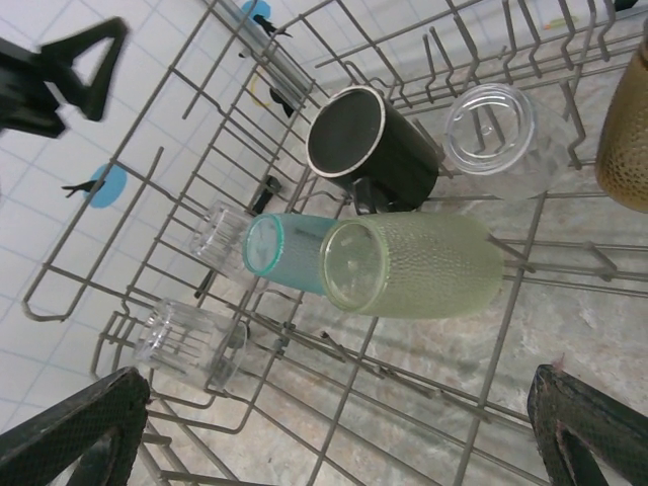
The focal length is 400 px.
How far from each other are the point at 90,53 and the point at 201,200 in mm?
291

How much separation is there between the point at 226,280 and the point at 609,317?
49.7cm

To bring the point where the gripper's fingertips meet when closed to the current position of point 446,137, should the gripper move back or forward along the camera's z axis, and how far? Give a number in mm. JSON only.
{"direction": "forward", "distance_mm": 165}

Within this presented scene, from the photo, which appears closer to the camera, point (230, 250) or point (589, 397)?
point (589, 397)

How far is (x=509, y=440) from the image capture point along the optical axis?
258 mm

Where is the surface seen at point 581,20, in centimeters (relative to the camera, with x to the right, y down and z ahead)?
(26.3, -23.1, 40.6)

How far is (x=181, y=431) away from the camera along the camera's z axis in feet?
1.640

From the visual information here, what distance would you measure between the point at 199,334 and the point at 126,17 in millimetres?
540

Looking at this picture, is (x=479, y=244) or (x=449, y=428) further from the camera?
(x=449, y=428)

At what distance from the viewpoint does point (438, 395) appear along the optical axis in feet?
0.997

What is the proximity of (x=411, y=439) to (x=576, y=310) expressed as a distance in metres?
0.153

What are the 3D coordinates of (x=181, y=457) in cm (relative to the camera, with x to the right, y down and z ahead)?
(-17.7, 25.9, 47.5)

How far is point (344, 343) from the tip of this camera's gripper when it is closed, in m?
0.308

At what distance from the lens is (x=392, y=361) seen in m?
0.348

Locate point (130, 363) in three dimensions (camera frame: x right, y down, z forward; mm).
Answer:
(-348, 212, 691)

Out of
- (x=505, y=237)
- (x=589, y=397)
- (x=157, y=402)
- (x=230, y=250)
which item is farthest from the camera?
(x=157, y=402)

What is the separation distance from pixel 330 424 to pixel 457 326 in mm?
145

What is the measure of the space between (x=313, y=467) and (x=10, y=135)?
24.27 inches

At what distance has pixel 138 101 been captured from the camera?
0.663 meters

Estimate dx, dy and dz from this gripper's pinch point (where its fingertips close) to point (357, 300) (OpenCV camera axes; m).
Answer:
(0.015, -0.002, 0.137)

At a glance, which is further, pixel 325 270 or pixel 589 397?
pixel 325 270

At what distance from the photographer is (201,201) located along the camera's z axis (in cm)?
75.5

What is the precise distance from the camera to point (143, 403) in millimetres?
94

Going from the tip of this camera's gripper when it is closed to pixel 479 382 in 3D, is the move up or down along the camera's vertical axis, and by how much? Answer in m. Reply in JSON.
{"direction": "down", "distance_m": 0.068}

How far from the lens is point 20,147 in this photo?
581mm

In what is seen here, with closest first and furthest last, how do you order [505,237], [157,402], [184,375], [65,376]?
[505,237] → [184,375] → [157,402] → [65,376]

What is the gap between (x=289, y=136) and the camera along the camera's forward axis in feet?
2.407
